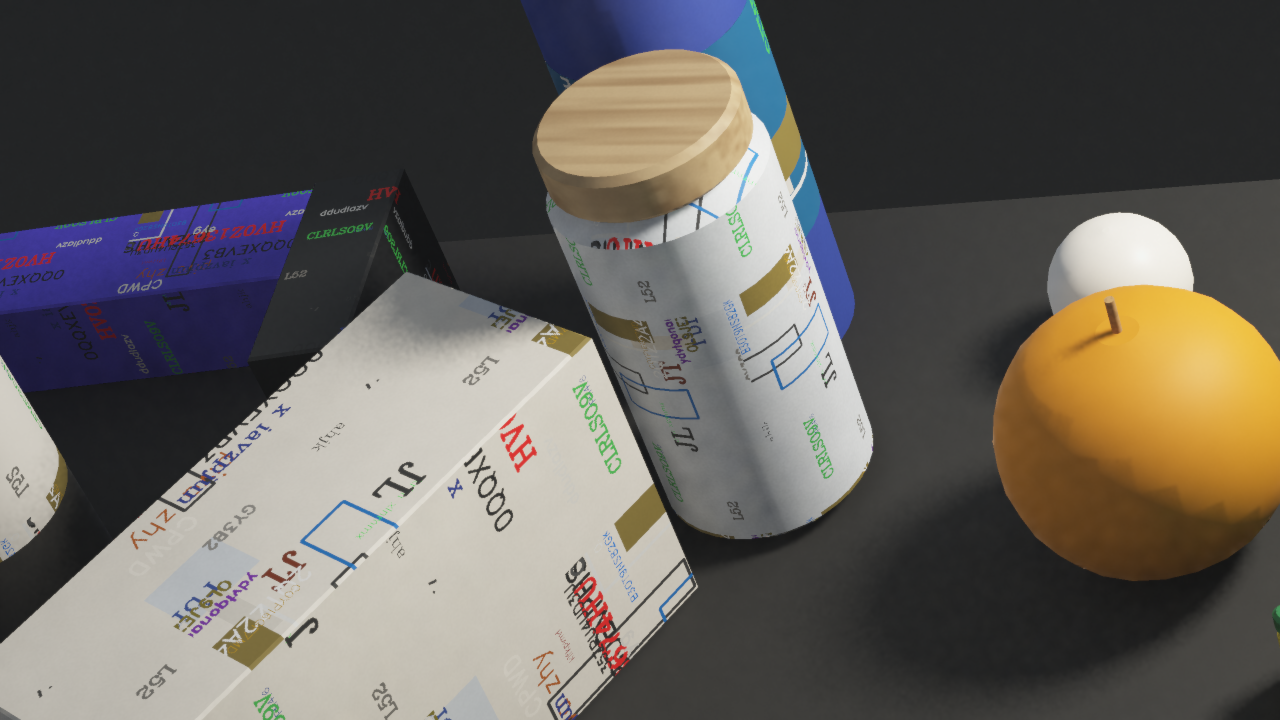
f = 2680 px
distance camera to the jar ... 67.7 cm.
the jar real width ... 5.9 cm.
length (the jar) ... 13.7 cm.
